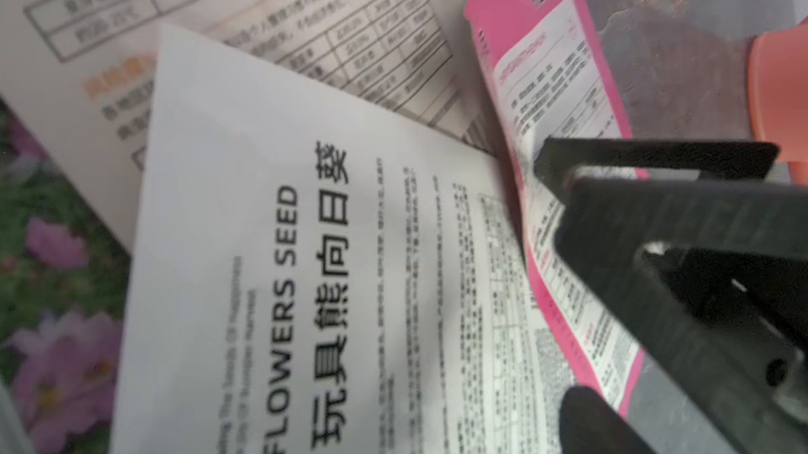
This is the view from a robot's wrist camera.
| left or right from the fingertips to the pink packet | right |
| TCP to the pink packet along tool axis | 4.0 in |
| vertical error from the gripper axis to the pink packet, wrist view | up by 1.6 in |
